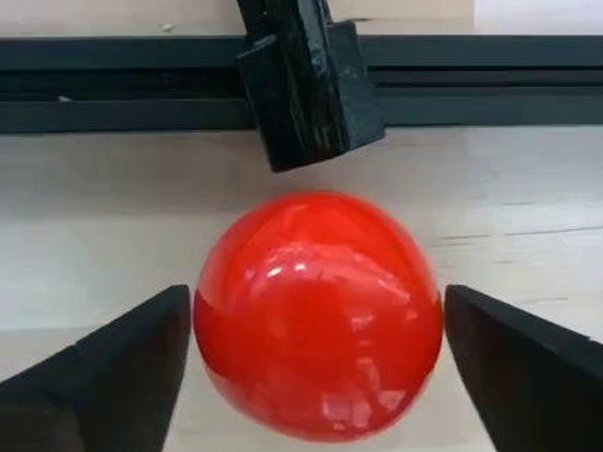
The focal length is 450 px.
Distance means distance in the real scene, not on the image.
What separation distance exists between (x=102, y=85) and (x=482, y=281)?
0.113 m

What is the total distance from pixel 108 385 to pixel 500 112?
102mm

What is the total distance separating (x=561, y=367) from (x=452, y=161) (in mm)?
68

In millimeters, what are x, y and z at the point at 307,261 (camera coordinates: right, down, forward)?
(1, 7, 88)

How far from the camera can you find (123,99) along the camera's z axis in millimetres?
102

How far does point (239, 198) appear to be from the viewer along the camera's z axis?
0.402 feet

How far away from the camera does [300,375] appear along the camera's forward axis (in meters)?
0.088

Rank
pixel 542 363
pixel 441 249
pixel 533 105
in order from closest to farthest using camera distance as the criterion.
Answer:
pixel 542 363, pixel 533 105, pixel 441 249

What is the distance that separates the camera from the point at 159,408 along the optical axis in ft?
0.273

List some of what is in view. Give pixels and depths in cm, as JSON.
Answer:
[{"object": "red ball-shaped fruit", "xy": [318, 314], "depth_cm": 8.7}]

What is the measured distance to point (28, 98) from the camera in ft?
0.331

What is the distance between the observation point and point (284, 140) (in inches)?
3.80

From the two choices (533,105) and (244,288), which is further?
(533,105)

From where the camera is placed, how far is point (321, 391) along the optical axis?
0.088 m

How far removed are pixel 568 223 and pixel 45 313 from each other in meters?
0.150

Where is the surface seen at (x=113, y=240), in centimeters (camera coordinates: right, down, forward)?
(-5.1, 0.4, 12.2)

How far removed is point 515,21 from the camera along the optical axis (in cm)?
11.6
